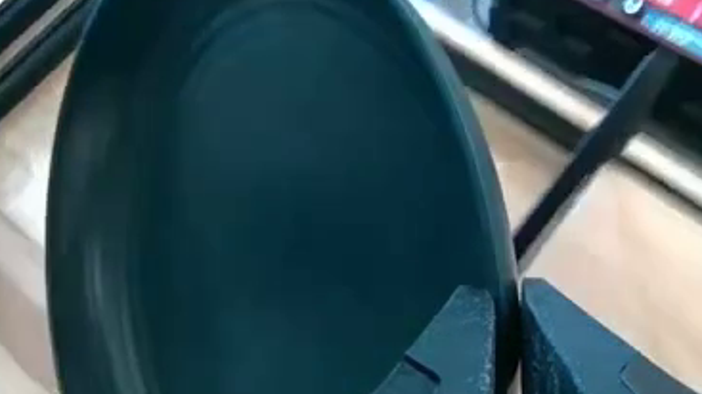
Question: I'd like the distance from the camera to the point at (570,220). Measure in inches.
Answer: The depth is 15.6 inches.

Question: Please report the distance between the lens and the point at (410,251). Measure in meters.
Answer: 0.137 meters.

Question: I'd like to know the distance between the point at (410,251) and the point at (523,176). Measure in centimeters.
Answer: The distance is about 34.7 centimeters.

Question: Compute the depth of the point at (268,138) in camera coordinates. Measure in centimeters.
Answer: Somewhere near 17.1 centimeters.

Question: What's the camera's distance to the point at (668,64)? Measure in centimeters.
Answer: Its depth is about 27.7 centimeters.

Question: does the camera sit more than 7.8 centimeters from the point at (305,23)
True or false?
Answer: True

